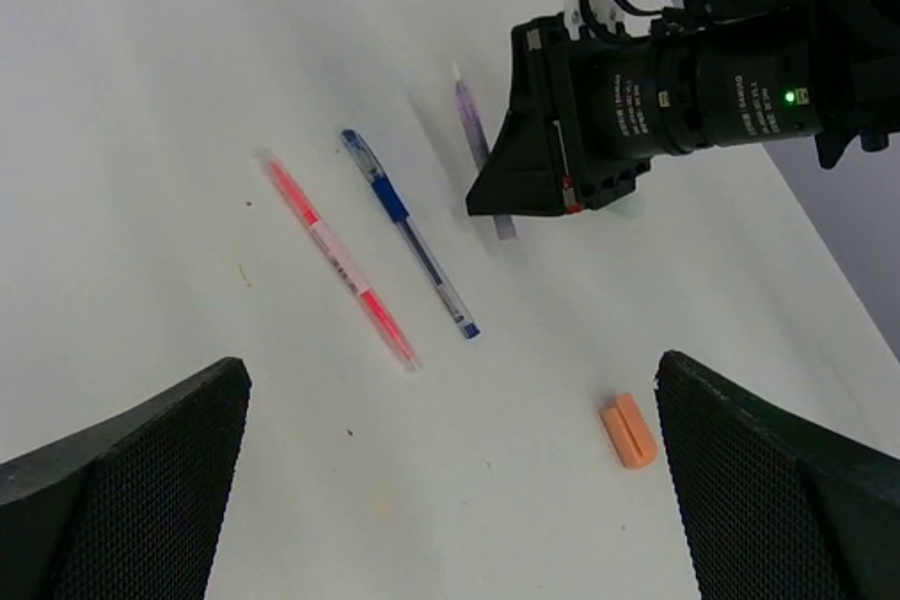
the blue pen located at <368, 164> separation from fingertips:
30.5 cm
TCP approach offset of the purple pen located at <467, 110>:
34.0 cm
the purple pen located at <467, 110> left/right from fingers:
right 1.1 cm
